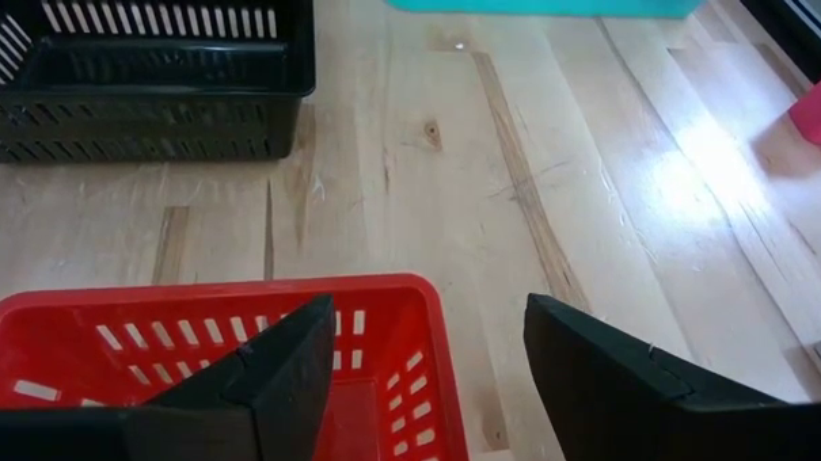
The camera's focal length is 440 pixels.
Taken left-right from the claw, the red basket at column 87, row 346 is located 9.7 centimetres left.
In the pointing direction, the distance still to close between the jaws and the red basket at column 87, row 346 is 0.9 centimetres.
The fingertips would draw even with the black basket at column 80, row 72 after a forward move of 14.8 centimetres.
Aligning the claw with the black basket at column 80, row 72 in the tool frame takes 17.5 centimetres left and 5.8 centimetres up.
